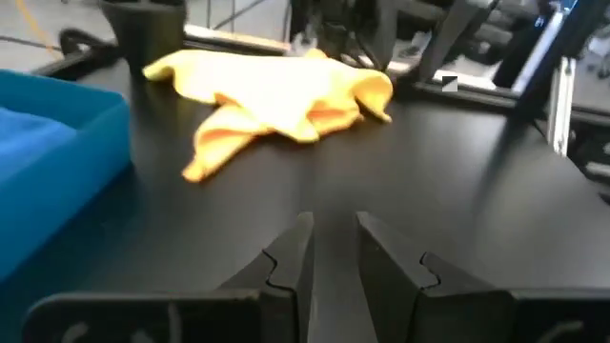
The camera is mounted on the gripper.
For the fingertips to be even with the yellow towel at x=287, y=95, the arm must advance 33 cm.
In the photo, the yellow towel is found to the left of the gripper.
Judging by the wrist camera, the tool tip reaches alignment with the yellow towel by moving up.
